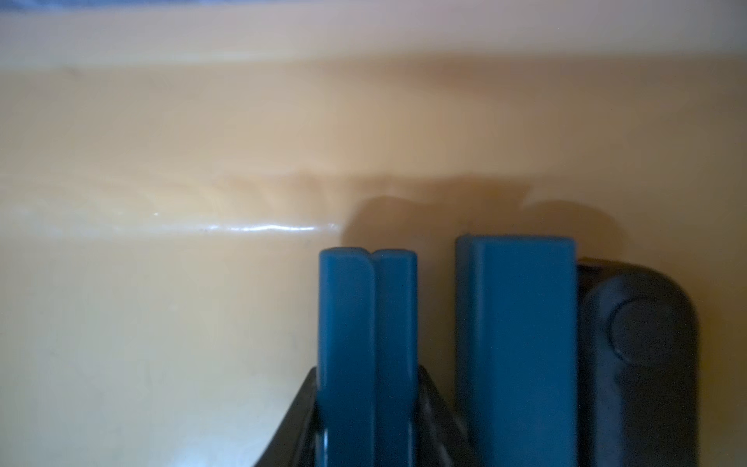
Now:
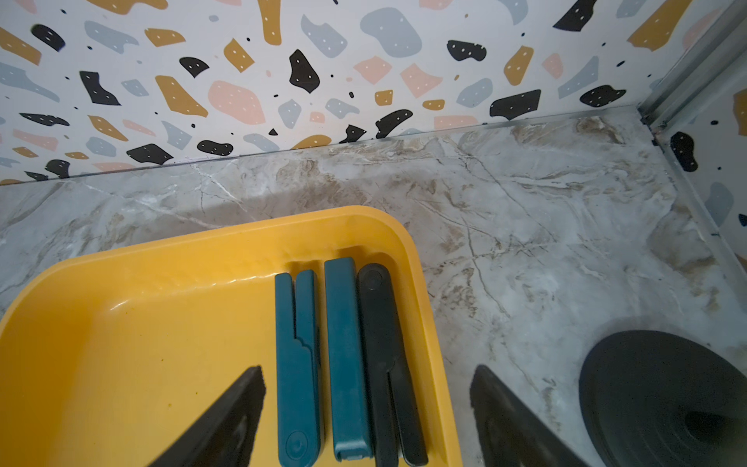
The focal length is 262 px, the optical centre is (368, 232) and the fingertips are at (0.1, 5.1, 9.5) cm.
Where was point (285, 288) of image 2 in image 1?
[354, 290]
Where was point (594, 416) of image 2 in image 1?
out of view
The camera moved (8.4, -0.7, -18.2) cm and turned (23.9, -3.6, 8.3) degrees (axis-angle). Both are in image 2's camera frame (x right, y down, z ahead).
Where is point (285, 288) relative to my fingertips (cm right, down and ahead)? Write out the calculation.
In image 1: (354, 290)
Lens distortion: small
With the camera's turn undone = (354, 290) rotated by (-23.9, 3.6, -8.3) degrees = (389, 425)
Shift in y = 425 − 288 = 137 px
Pixels from centre = 425 − 232 = 193 px
Depth = (focal length × move down − pixels from centre × move ahead) ÷ shift = (262 × (-0.7) − 193 × (-18.2)) ÷ 137 = (-183.4 − (-3512.6)) ÷ 137 = 3329.2 ÷ 137 = 24.3 cm
Right of the camera ≈ -7.7 cm
Down from the camera ≈ 4.9 cm
Offset = (right, down, depth) − fingertips = (-7.7, 4.9, 24.3) − (0.1, 5.1, 9.5) = (-7.8, -0.2, 14.8) cm
Between the fingers? no
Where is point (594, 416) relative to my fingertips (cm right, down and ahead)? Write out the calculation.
In image 1: out of view, so can't triangulate
Depth by eye ≈ 19.1 cm
Right of the camera ≈ 16.6 cm
Down from the camera ≈ 12.6 cm
Offset = (right, down, depth) − fingertips = (16.6, 12.6, 19.1) − (0.1, 5.1, 9.5) = (16.5, 7.5, 9.6) cm
Between the fingers? no
